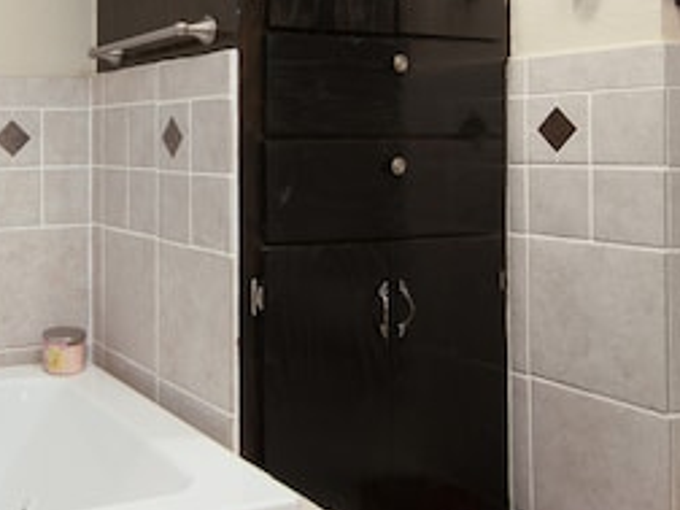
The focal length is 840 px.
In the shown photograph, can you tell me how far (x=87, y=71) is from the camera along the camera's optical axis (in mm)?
2077

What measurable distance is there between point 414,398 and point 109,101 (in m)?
0.98

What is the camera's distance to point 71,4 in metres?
2.02

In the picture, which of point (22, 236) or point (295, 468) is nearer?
point (295, 468)

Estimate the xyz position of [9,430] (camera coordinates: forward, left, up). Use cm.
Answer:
(190, 77, -41)

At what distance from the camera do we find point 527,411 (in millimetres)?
1984

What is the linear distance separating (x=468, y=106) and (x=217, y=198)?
0.60m

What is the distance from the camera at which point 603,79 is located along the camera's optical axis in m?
1.74

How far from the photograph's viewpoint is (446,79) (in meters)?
1.83

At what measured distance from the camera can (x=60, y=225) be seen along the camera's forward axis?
2075 millimetres

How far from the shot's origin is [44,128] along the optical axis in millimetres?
2019

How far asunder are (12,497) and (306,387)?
2.45 feet

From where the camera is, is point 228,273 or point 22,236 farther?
point 22,236

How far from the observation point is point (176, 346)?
70.9 inches

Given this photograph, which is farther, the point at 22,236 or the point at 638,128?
the point at 22,236

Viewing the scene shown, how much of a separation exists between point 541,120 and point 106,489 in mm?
1172

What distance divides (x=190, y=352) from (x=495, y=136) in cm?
81

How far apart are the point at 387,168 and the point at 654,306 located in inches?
20.5

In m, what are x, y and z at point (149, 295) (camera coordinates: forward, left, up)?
(1.89, 0.43, -0.09)

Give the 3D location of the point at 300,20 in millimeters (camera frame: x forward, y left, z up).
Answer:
(1598, 75, 451)

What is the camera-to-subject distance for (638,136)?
5.55 ft
